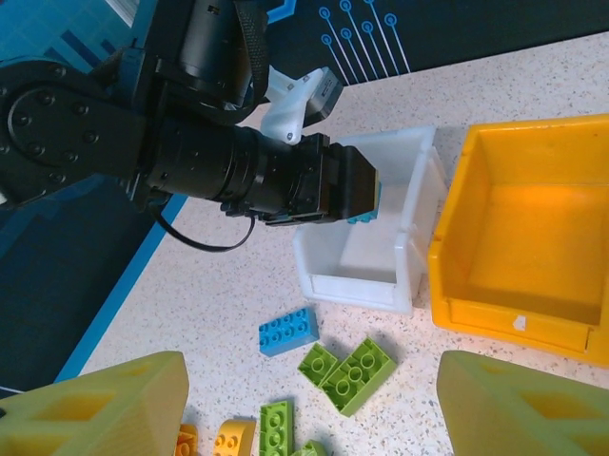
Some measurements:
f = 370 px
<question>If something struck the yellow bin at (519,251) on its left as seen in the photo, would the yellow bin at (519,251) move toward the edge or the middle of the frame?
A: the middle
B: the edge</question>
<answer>B: the edge</answer>
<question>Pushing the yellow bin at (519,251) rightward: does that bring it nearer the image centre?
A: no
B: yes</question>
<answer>A: no</answer>
